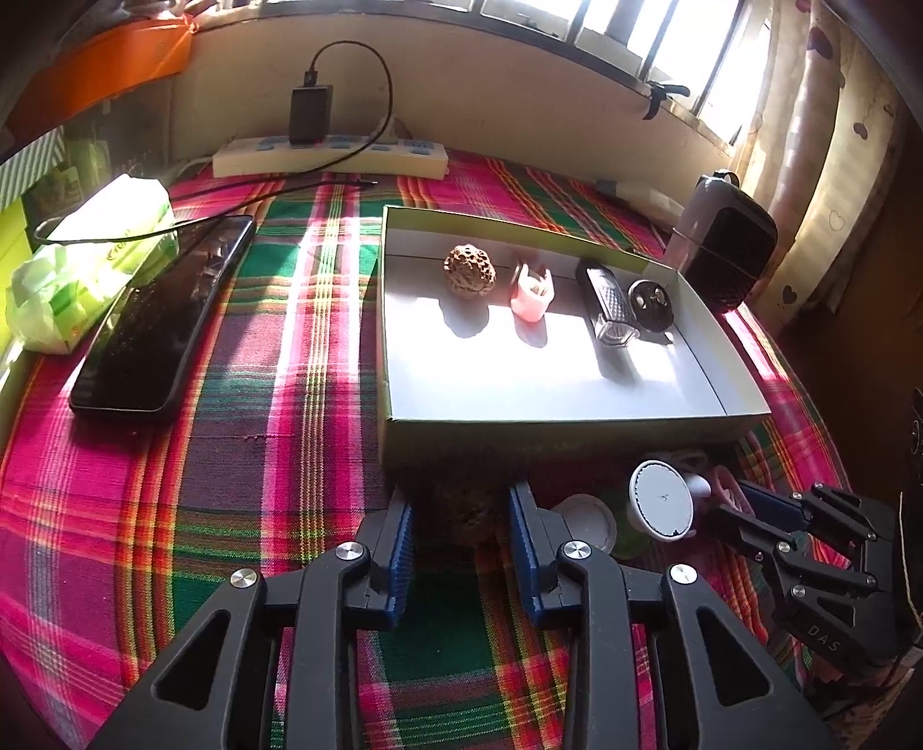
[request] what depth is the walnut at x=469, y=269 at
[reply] 18.1 centimeters.
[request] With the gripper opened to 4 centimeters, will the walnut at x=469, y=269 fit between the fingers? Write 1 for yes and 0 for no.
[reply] 1
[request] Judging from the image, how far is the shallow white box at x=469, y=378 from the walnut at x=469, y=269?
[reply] 6.0 centimeters.
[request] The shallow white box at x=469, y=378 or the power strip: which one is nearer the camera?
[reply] The shallow white box.
